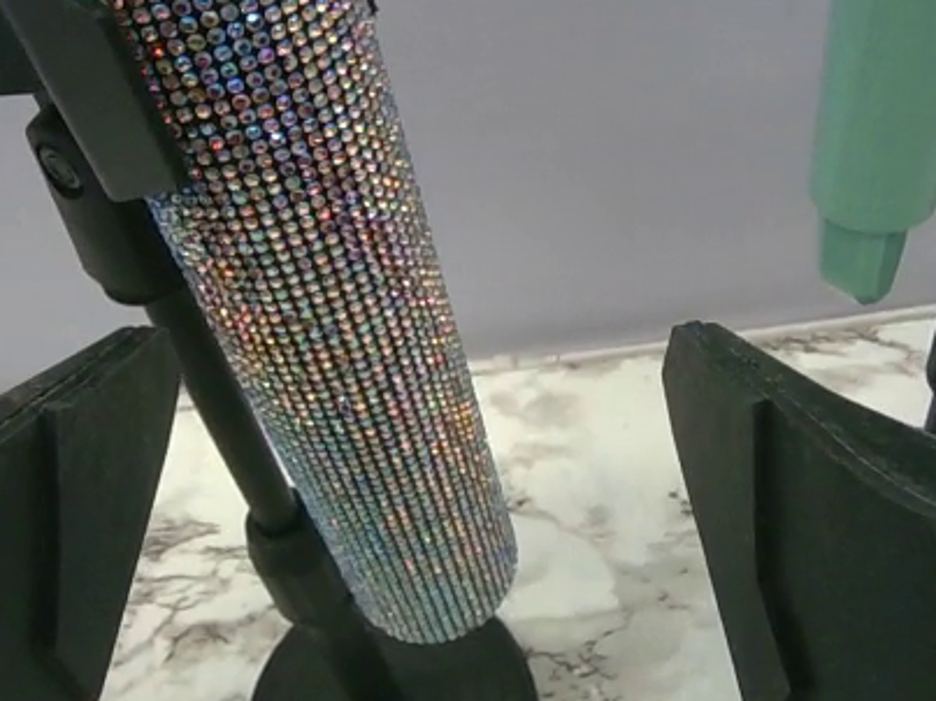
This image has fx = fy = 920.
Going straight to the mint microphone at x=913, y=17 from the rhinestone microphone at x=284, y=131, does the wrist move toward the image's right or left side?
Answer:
right
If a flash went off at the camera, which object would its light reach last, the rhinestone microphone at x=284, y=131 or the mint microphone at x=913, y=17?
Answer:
the mint microphone
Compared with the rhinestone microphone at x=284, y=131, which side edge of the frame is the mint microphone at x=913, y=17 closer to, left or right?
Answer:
right
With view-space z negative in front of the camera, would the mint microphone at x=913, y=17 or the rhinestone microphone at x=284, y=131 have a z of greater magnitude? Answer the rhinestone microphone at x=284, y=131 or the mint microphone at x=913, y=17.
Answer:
the mint microphone
